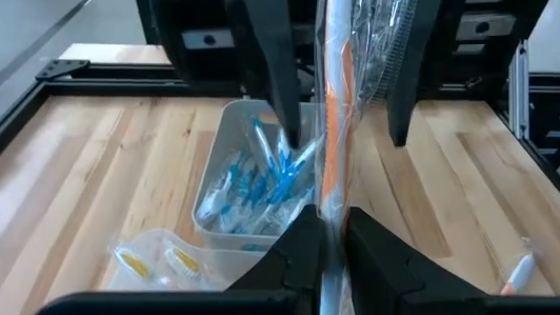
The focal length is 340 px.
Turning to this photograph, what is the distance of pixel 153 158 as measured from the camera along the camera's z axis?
1.527 feet

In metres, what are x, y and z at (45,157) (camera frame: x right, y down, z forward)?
(-0.305, 0.000, 0.464)

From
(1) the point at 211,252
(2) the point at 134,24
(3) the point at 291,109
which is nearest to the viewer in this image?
(3) the point at 291,109

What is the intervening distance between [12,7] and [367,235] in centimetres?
421.7

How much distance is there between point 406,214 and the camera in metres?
0.396

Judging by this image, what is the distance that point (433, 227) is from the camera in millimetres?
382

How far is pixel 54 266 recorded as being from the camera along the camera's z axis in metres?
0.346

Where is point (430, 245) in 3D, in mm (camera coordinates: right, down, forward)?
(166, 98, 362)

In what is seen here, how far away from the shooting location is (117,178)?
0.436 m

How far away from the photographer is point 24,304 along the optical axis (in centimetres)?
31.7

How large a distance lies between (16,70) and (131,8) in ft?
4.082

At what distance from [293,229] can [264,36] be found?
9.8cm

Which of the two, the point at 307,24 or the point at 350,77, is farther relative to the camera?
the point at 307,24

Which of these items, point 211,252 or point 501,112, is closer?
point 211,252

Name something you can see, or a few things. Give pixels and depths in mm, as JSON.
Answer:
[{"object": "orange-pink toothbrush", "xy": [335, 102], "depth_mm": 99}]

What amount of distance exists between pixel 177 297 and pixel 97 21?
3.648 metres

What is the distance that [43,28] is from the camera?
2.966 m

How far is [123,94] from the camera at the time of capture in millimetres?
575
